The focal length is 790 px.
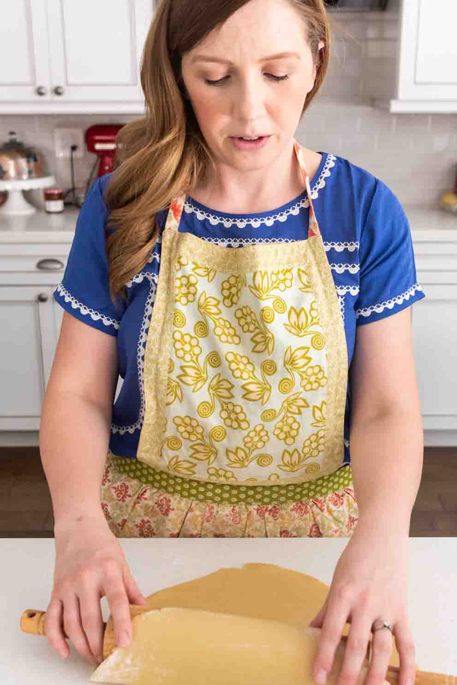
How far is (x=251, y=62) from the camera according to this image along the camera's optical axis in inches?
34.7

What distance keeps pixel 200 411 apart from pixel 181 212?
0.92 ft

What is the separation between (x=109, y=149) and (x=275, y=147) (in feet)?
7.38

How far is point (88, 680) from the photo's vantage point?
766mm

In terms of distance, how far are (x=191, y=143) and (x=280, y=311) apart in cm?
26

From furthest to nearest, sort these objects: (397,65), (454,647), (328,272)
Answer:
(397,65) → (328,272) → (454,647)

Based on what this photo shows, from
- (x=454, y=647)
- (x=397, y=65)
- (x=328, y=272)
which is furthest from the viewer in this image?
(x=397, y=65)

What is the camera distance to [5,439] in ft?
10.5

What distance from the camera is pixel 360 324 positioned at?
1082 millimetres

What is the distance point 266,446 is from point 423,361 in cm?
199

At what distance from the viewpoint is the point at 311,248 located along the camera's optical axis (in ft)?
3.57

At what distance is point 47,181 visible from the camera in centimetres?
314

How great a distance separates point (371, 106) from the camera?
3.17 m

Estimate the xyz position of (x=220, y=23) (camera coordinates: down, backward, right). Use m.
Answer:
(-0.35, -0.88, -0.01)

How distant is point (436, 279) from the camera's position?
2.86 meters

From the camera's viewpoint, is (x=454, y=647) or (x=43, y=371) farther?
(x=43, y=371)

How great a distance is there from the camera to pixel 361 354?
1076mm

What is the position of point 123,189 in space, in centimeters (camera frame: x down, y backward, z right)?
(-21, -109, -14)

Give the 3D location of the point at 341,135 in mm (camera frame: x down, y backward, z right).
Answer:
(-841, -3221, 459)

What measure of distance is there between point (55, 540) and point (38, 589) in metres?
0.07

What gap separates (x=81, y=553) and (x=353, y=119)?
2713mm

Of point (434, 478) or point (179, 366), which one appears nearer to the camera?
point (179, 366)

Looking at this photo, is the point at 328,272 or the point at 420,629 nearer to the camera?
the point at 420,629
